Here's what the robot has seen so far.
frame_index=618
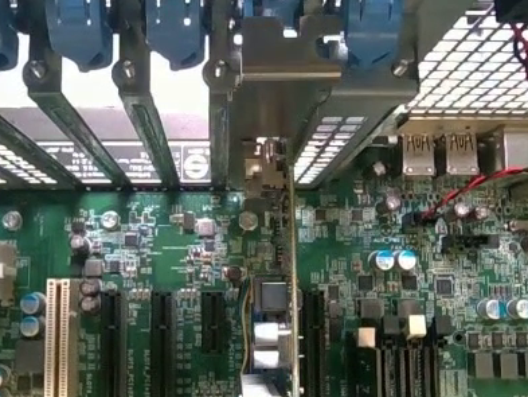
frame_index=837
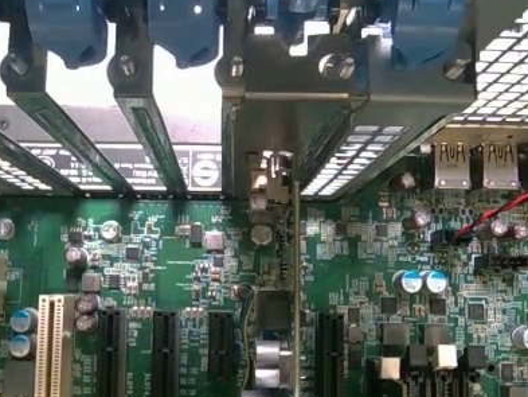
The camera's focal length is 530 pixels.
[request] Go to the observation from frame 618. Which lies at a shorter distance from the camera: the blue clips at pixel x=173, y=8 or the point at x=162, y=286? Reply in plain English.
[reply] The blue clips at pixel x=173, y=8 is closer.
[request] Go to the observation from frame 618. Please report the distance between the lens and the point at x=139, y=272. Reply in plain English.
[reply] I'd estimate 21.8 centimeters.
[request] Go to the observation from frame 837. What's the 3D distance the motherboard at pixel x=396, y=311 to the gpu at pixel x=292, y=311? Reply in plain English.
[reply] Somewhere around 7.5 centimeters.
